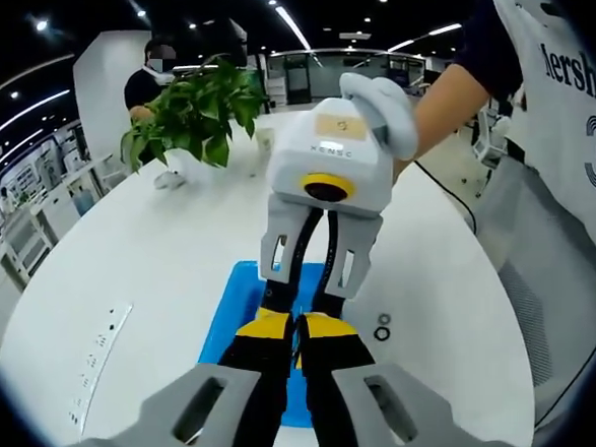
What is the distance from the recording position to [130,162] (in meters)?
0.363

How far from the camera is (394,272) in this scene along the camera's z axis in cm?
27.0

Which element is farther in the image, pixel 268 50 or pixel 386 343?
pixel 268 50

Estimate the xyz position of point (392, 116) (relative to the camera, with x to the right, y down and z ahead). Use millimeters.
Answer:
(50, -56, 95)

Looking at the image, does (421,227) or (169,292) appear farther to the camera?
(421,227)

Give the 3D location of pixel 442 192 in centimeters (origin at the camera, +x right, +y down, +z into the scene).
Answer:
(34.3, -7.1, 42.3)

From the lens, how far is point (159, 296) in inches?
10.26

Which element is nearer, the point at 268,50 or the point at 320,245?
the point at 320,245

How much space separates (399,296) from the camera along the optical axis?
0.240 m

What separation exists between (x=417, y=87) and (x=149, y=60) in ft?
18.293

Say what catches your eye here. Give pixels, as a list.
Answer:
- dark sleeve (486,23)
- white jersey (564,144)

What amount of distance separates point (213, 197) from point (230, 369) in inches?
18.81

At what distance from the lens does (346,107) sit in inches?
3.90

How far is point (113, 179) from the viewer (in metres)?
1.583

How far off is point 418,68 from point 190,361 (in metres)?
7.042

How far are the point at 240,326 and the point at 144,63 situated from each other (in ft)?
5.180

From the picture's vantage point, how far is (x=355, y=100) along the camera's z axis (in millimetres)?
104

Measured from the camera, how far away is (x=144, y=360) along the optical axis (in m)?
0.175
